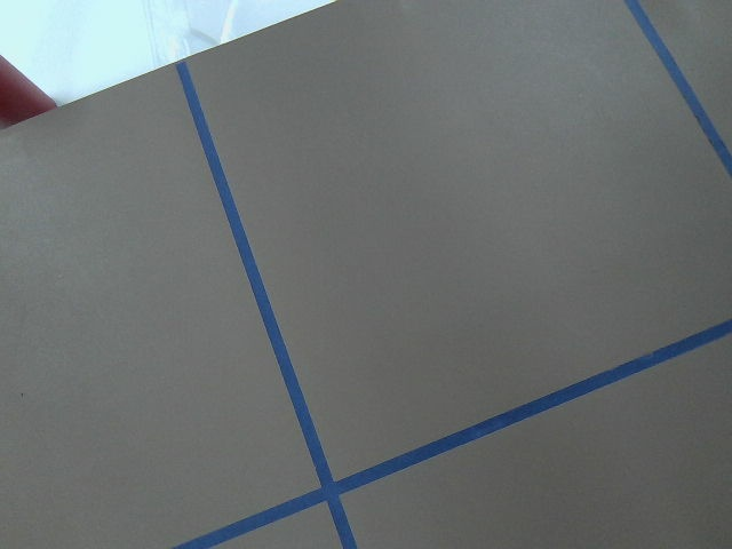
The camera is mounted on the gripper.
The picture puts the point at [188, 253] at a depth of 446 mm.
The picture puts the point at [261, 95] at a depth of 472 mm.
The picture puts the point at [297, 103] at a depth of 469 mm.
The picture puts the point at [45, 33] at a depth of 587 mm.
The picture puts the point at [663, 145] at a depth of 441 mm.
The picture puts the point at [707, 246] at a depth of 421 mm.
